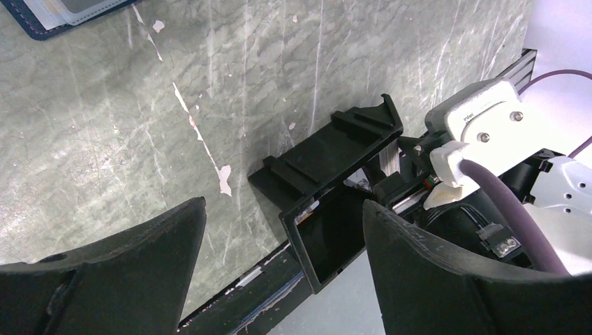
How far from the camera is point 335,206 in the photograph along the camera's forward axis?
36.8 cm

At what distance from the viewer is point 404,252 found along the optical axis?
92 mm

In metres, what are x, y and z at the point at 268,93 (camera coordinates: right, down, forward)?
(-0.024, -0.067, 0.266)

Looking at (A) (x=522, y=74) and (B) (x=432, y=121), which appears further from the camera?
(A) (x=522, y=74)

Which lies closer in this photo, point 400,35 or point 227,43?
point 227,43

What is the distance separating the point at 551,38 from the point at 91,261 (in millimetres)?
760

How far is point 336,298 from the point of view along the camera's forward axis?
0.49 m

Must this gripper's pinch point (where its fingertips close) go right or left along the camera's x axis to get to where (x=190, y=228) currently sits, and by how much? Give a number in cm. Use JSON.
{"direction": "left", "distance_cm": 3.9}

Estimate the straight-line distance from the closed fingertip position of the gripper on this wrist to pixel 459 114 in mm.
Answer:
102

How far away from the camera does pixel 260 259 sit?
1.134ft

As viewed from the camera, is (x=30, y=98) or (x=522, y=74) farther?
(x=522, y=74)

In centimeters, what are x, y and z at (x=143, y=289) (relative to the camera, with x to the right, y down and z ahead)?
(-4.5, 3.6, 8.9)

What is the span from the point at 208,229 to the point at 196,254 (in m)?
0.15

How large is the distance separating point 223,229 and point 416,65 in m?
0.30

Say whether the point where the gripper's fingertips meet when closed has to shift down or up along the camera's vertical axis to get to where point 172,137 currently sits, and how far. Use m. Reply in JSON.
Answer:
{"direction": "up", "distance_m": 0.042}

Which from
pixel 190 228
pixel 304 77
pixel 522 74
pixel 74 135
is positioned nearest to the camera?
pixel 190 228

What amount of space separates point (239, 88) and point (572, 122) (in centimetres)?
69.7

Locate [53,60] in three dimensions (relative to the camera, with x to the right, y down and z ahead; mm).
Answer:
(-140, -63, 172)

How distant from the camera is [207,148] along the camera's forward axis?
25.3 cm

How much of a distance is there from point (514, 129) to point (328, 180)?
0.13m

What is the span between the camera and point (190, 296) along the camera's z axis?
30.5cm

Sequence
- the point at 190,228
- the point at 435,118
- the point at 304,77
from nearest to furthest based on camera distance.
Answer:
the point at 190,228
the point at 435,118
the point at 304,77

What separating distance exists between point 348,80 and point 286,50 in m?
0.09

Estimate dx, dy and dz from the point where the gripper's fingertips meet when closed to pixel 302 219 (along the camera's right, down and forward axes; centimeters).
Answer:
(1.5, 4.2, 20.7)

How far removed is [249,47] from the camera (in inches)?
9.45

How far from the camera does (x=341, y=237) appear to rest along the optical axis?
0.34 metres

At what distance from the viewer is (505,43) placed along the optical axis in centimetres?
50.1
